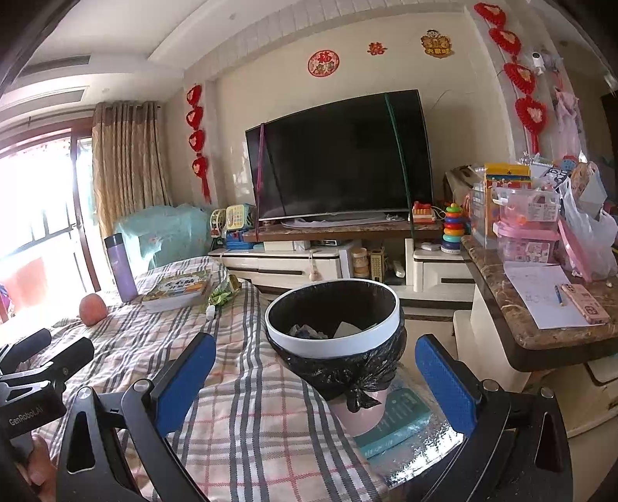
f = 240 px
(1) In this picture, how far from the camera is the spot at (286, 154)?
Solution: 1479 millimeters
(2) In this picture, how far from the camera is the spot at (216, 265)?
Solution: 728 millimeters
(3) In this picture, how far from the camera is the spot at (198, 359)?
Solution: 88 millimeters
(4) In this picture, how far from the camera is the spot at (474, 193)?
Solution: 663 millimeters
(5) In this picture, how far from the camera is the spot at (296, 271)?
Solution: 1463 millimeters
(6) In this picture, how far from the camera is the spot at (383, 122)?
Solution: 1130 millimeters
